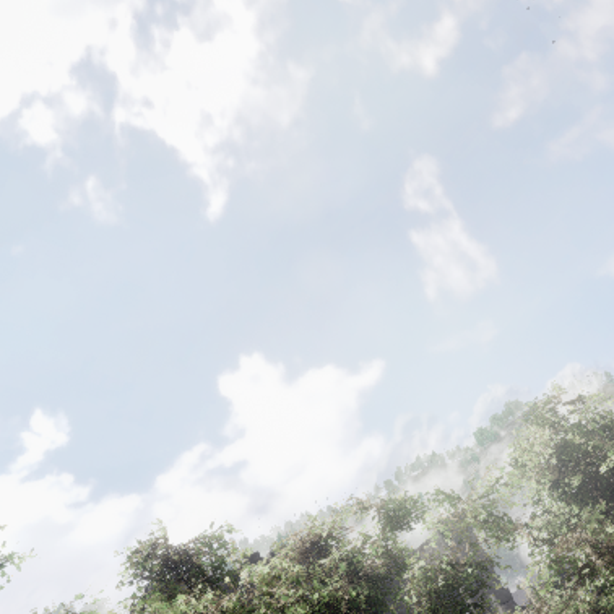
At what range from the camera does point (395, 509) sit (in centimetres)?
1287

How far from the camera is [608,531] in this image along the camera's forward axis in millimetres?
12132

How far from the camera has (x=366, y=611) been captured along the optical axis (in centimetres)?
1234

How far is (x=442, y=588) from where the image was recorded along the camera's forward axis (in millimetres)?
10266

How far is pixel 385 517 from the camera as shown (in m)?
13.1
